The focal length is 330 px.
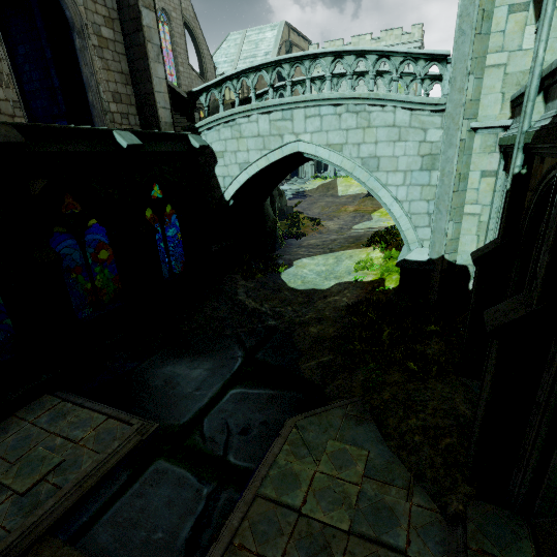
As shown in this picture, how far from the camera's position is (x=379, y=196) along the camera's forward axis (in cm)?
1081

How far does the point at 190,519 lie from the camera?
5.39 metres

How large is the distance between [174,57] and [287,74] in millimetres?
31776

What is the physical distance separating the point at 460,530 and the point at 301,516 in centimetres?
231

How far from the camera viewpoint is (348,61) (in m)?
10.2

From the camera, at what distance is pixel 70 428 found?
7.16 meters

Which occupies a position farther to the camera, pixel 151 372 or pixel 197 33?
pixel 197 33

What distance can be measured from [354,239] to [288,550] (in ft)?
57.5

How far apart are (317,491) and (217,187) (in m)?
11.1

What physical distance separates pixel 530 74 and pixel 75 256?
28.3 meters

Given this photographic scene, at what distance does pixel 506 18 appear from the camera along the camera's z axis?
8.06 metres

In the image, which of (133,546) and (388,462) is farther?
(388,462)

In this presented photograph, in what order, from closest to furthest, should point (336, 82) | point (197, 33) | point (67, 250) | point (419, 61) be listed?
point (419, 61) → point (336, 82) → point (67, 250) → point (197, 33)

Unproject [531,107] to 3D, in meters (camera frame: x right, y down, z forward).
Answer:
(4.37, -2.93, 5.74)

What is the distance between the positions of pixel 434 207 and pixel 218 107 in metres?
15.5

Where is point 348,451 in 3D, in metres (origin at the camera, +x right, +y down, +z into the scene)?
(1.34, 3.27, 6.07)

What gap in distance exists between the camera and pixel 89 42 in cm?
1174

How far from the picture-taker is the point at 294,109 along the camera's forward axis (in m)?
11.1

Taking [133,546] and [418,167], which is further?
[418,167]

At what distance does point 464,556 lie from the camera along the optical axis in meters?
4.19

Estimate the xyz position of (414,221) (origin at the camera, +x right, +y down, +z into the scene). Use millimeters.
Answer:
(4394, -1809, 10606)

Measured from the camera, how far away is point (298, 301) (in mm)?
13111

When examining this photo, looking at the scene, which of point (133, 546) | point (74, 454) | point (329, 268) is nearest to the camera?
point (133, 546)
